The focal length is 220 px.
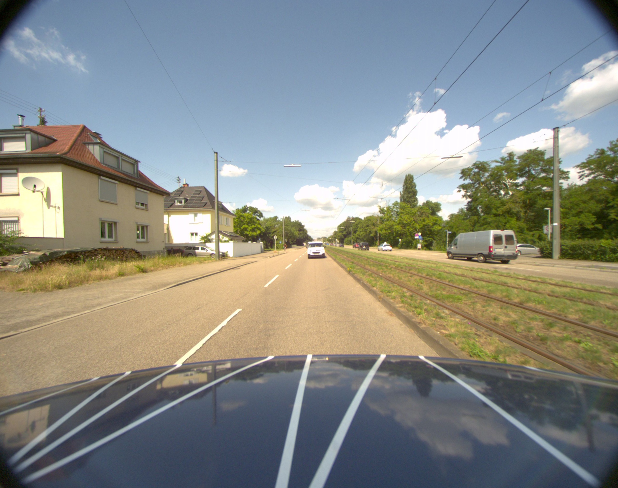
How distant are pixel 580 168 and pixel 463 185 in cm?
1567

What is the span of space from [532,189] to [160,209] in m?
52.3

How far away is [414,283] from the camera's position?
24.6 ft

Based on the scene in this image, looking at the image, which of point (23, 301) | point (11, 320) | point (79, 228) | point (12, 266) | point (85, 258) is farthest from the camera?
point (79, 228)

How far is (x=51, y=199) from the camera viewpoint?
1339 centimetres

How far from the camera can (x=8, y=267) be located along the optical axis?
967 cm

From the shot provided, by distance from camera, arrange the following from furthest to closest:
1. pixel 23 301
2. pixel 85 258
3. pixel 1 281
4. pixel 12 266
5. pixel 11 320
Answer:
pixel 85 258, pixel 12 266, pixel 1 281, pixel 23 301, pixel 11 320

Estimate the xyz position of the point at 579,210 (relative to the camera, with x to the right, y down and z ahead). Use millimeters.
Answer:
(47323, -6288, 38057)

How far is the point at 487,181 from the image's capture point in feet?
130

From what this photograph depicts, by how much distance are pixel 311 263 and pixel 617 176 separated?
49304mm

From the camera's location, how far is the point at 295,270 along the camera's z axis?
14.0m

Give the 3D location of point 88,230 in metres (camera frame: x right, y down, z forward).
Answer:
(-15.22, -1.09, 14.89)

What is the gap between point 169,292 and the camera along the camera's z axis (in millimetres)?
8472

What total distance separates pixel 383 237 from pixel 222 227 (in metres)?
52.0

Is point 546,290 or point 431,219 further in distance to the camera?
point 431,219

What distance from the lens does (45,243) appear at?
1251 cm

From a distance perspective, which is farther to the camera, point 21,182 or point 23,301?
point 21,182

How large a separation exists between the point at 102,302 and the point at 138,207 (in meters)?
16.0

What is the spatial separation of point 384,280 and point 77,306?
991 cm

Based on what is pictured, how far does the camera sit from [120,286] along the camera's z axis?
935 cm

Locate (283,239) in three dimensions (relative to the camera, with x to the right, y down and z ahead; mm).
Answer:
(-8975, -2466, 74075)

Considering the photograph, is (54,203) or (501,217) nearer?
(54,203)

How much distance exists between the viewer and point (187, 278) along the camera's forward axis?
11341 mm
